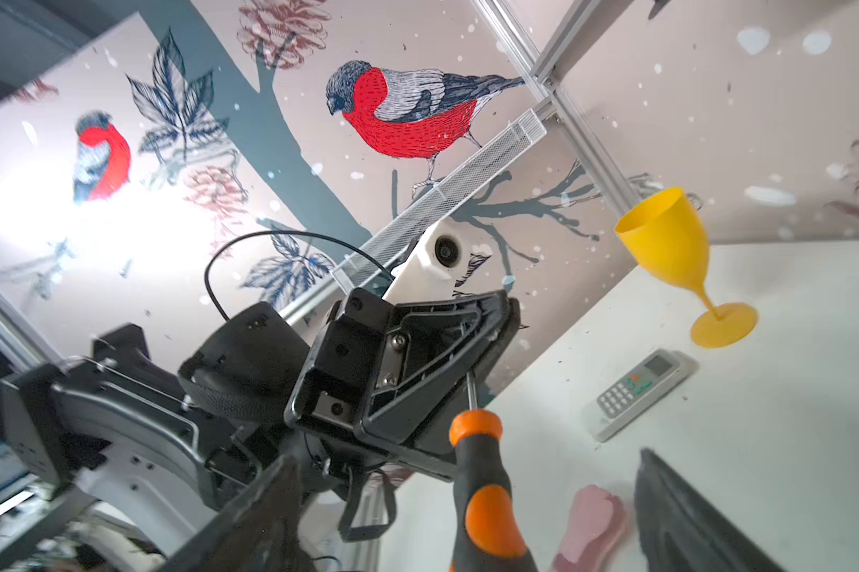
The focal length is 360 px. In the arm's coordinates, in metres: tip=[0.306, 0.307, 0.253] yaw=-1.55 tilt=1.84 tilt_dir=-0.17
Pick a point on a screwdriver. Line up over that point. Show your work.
Screwdriver: pixel (494, 564)
Spot straight below the gripper: (509, 532)
Offset right in the image: about -0.006 m
Offset up in the image: about -0.005 m
Image right, in the arm's axes = (cos(yaw), sin(yaw)) = (cos(-1.55), sin(-1.55)) = (0.021, -1.000)
Image up, in the arm's axes = (-sin(yaw), cos(yaw)) = (1.000, 0.021)
Move = offset right * image right + offset up * image up = -0.006 * (0.021, -1.000) + (-0.005) * (1.000, 0.021) = (-0.005, 0.006) m
New position = tip + move = (0.306, 0.307) + (-0.005, 0.006) = (0.301, 0.313) m
Distance to move = sqrt((-0.005)^2 + 0.006^2) = 0.008 m
Lined up to begin with (within 0.02 m)? 0.008 < 0.02, so yes
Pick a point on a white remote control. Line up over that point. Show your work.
White remote control: pixel (639, 389)
Spot straight below the gripper: (509, 532)
Offset right in the image: about 0.095 m
Offset up in the image: about 0.314 m
Image right, in the arm's axes = (cos(yaw), sin(yaw)) = (cos(-1.55), sin(-1.55)) = (0.021, -1.000)
Image up, in the arm's axes = (-sin(yaw), cos(yaw)) = (1.000, 0.021)
Move = offset right * image right + offset up * image up = 0.095 * (0.021, -1.000) + 0.314 * (1.000, 0.021) = (0.316, -0.088) m
New position = tip + move = (0.306, 0.307) + (0.316, -0.088) = (0.622, 0.219) m
Distance to move = sqrt(0.316^2 + (-0.088)^2) = 0.328 m
Lined up to begin with (within 0.02 m)? 0.328 >= 0.02, so no
